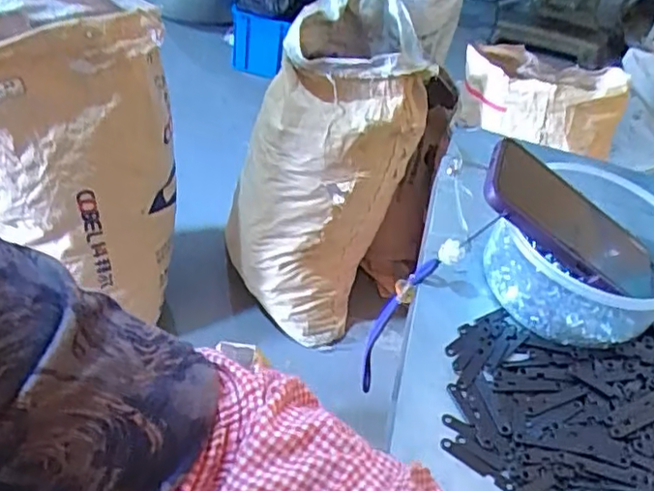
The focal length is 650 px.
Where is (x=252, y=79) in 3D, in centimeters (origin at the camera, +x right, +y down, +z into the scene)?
(-22.5, -49.6, 197.0)

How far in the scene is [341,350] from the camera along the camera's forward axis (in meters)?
1.52

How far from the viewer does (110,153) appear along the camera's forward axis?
114.9 cm

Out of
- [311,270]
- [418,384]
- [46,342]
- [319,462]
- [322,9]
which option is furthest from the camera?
[311,270]

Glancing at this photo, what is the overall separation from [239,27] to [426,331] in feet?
5.39

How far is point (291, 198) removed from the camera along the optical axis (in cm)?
129.1

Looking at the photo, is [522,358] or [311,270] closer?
[522,358]

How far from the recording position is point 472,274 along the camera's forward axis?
0.53 m

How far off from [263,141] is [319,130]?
13.9cm

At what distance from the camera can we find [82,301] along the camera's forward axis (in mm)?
284

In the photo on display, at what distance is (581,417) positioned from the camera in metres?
0.43

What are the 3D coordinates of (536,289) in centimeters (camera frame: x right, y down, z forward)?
(15.8, 3.3, 48.5)

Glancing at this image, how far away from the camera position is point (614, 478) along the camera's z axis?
0.40m

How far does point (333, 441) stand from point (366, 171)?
980 millimetres

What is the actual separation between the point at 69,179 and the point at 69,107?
0.443 feet

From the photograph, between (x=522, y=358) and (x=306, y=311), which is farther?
(x=306, y=311)

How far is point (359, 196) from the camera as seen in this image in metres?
1.31

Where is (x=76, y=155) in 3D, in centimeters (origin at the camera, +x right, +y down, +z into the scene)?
(-41.0, -14.7, 108.0)

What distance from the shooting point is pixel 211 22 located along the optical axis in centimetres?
207.2

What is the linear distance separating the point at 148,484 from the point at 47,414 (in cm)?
5.7

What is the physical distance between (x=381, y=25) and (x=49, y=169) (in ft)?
2.29

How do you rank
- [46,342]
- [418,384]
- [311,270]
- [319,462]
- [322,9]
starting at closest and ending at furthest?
[46,342], [319,462], [418,384], [322,9], [311,270]

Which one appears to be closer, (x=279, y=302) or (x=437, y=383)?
(x=437, y=383)
